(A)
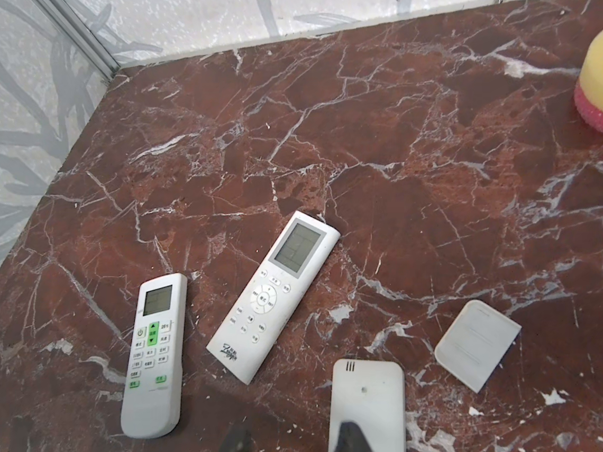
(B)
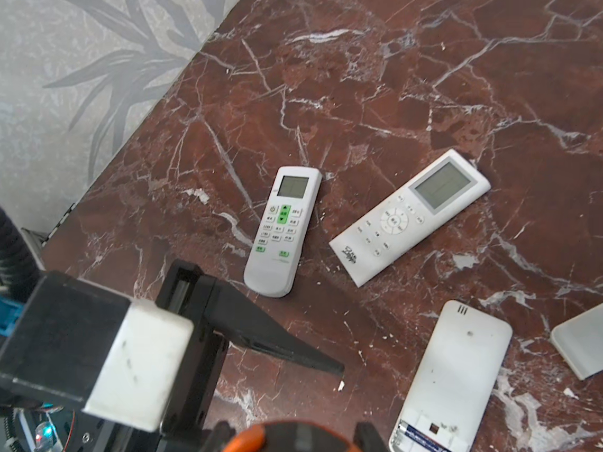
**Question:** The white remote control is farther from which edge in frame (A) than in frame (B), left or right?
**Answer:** right

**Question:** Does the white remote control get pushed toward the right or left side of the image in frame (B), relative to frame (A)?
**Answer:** right

